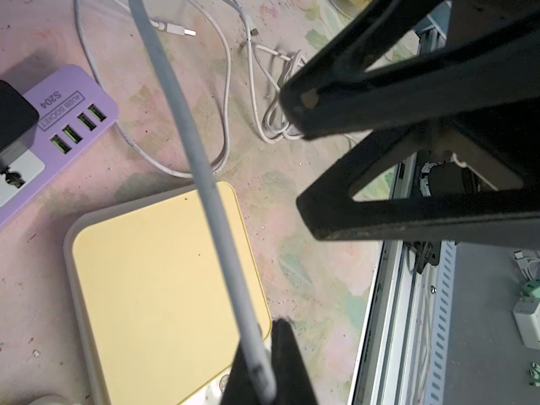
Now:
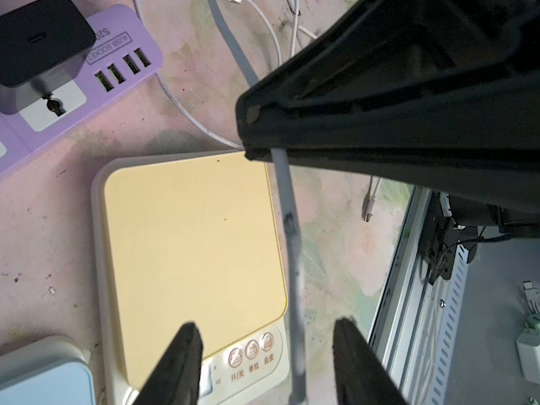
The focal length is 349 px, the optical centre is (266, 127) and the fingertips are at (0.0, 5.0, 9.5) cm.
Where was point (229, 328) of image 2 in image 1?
[216, 358]
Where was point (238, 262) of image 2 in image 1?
[217, 294]
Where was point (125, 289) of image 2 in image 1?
[105, 343]
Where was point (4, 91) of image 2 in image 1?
out of view
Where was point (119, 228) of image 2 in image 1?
[91, 285]
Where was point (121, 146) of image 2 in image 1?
[89, 200]
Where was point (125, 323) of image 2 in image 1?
[109, 375]
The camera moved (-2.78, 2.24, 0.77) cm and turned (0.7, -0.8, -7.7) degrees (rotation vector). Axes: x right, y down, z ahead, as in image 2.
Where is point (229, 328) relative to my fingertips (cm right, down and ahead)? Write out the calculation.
Match in image 1: (216, 358)
Lens distortion: small
Corrected for the turn = (216, 358) rotated by (-0.7, 0.8, 7.7) degrees = (190, 355)
Disparity in x = 190 - 229 = -39 px
Pixels from centre = 190 - 266 = -76 px
Depth = (focal length * move right - pixels from centre * move ahead) / disparity = (349 * (-2.78) - (-76) * 0.77) / (-39) = (-970.22 - (-58.52)) / (-39) = -911.7 / (-39) = 23.4 cm
Right of the camera ≈ -2.5 cm
Down from the camera ≈ 12.6 cm
Offset = (right, down, depth) - fingertips = (-2.5, 12.6, 23.4) - (0.0, 5.0, 9.5) = (-2.5, 7.6, 13.9) cm
Would closing now pinch that exact spot? no
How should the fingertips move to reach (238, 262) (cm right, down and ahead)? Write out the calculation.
Match in image 1: (217, 294)
Lens distortion: small, but non-square pixels can throw off triangulation
Depth ≈ 25.0 cm
Right of the camera ≈ -2.0 cm
Down from the camera ≈ 9.0 cm
Offset = (right, down, depth) - fingertips = (-2.0, 9.0, 25.0) - (0.0, 5.0, 9.5) = (-2.0, 4.0, 15.5) cm
Would closing now pinch that exact spot? no
